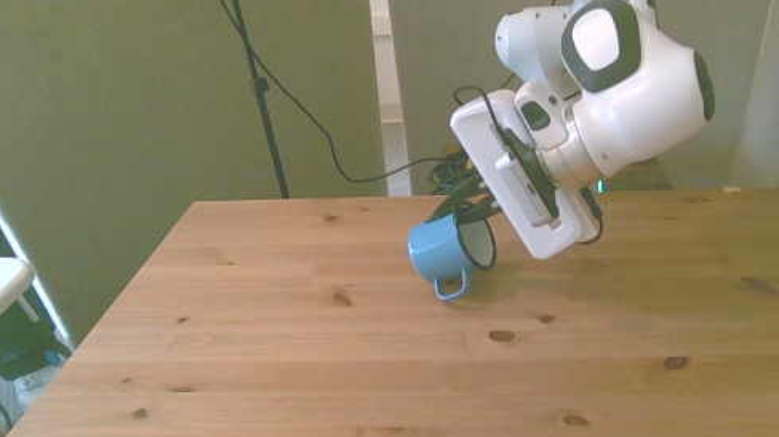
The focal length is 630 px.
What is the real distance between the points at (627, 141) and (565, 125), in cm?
6.6
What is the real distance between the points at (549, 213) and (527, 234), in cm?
3.7
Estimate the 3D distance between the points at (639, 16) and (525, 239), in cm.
26.5
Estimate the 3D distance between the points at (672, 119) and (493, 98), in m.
0.18
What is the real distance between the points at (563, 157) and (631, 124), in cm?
7.4
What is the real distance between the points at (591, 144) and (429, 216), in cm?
22.0
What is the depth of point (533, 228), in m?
0.72
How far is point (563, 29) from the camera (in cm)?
66.3
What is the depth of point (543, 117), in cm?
64.2
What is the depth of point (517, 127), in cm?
65.9
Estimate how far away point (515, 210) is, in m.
0.71
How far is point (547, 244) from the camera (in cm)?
72.3
